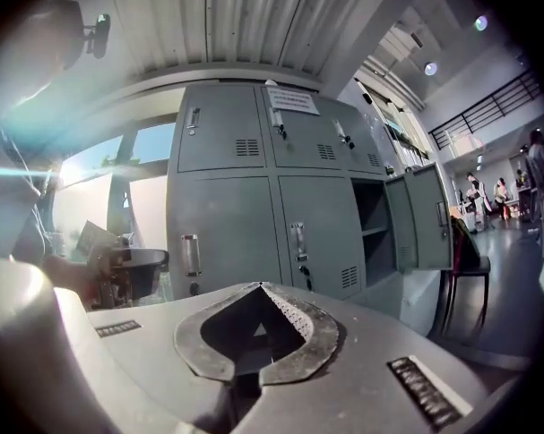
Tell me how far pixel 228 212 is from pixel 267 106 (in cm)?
43.6

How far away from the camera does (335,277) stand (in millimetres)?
391

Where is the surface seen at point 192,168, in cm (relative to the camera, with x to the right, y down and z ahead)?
(-22.5, -13.8, 33.6)

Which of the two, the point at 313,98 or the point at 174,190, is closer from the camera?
the point at 174,190

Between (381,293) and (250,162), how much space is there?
708 millimetres

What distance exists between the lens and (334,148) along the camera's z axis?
0.48 meters

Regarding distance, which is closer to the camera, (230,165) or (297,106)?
(230,165)

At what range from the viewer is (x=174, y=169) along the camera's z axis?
322 mm

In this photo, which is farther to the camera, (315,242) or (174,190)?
(315,242)

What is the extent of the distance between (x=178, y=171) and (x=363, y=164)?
696 millimetres

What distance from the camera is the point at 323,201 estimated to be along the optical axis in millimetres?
421

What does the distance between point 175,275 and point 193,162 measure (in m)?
0.31

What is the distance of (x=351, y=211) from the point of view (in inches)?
17.54

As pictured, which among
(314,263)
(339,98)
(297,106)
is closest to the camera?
(314,263)

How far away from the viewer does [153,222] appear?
962mm

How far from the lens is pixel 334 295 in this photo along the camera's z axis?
0.38 metres

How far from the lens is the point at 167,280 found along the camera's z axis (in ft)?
2.80

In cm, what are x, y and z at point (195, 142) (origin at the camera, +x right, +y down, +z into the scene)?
(-23.2, -23.0, 34.9)

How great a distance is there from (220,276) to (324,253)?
30.4 centimetres

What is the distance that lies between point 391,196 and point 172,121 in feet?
6.42

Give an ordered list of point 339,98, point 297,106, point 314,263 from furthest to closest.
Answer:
point 339,98 > point 297,106 > point 314,263

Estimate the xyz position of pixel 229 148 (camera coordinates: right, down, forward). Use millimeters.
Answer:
(-127, -210, 373)

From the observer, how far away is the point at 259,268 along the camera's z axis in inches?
13.42
